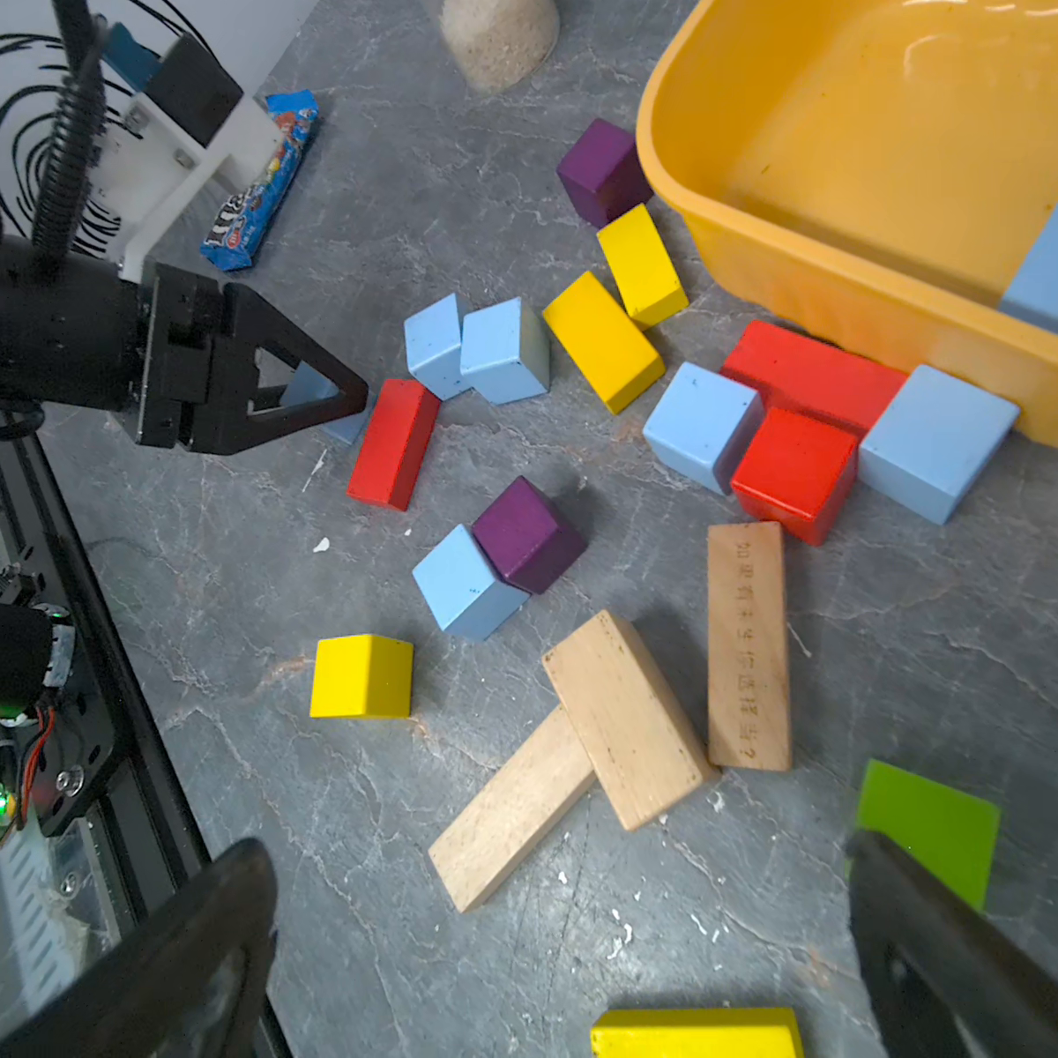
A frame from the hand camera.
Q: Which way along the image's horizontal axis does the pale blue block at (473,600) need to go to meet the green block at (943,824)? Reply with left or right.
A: right
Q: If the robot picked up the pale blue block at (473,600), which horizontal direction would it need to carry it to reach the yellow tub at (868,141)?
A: right
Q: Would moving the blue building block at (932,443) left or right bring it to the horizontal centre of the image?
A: left
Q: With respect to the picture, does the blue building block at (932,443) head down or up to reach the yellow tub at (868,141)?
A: up
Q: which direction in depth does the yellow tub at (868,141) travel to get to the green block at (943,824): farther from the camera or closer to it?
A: closer
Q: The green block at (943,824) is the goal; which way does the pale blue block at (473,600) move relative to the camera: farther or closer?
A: closer
